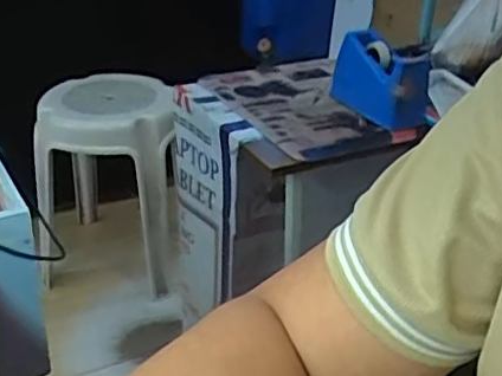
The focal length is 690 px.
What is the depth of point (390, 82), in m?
0.863
